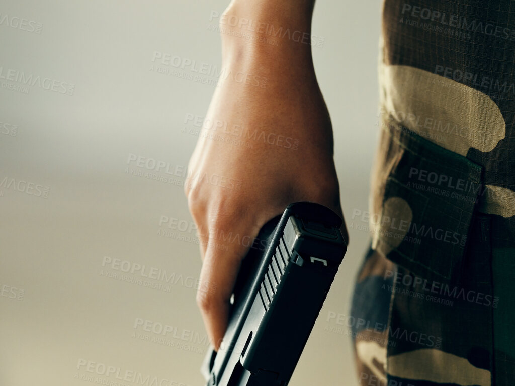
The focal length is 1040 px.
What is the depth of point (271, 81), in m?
0.499
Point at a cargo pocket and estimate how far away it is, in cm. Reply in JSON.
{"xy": [437, 344], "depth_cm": 51.4}
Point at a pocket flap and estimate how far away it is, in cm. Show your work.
Location: (423, 204)
Edges: (413, 133), (437, 278)
Apparent span = sqrt((437 - 413)^2 + (278 - 133)^2) = 147 px
Actual span: about 7.2 cm
Distance from the camera = focal length * actual span / apparent span = 1040 * 7.2 / 147 = 50.9 cm
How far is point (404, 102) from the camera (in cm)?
51.6
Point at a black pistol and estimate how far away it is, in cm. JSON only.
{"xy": [251, 372], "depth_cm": 50.6}
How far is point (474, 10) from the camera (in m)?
0.484
